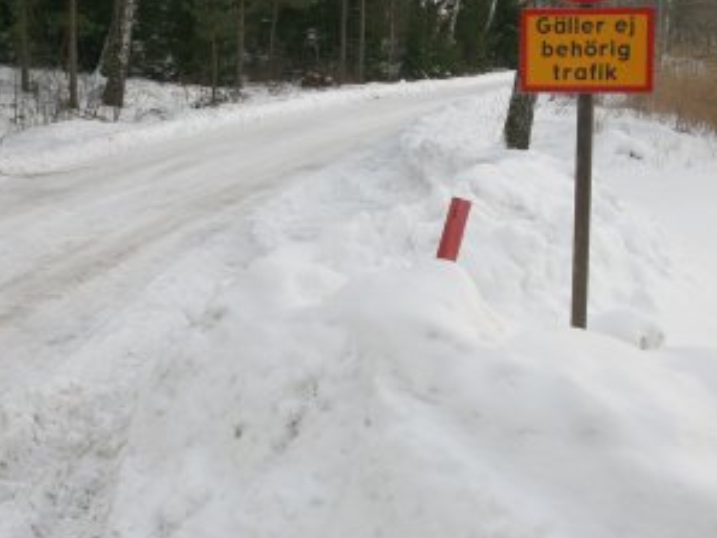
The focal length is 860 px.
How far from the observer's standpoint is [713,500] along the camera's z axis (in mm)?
2734

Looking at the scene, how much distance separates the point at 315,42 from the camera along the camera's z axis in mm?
33408

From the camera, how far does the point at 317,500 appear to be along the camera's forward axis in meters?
3.22

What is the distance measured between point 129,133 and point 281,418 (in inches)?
450

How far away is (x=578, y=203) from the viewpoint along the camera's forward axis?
4441mm

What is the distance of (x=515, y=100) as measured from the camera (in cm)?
1225

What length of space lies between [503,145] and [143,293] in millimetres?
7388

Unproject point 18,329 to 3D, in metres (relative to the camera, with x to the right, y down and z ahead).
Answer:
(-2.20, 0.38, 5.46)

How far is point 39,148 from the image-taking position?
12.2m

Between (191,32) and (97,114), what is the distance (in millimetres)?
6667

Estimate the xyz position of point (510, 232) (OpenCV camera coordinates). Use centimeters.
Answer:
(114, -29, 662)

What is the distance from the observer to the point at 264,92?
24.8m

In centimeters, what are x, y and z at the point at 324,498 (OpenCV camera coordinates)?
(-13, 84, 321)

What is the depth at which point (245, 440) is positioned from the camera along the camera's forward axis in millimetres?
3689

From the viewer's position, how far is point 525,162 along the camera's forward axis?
970cm
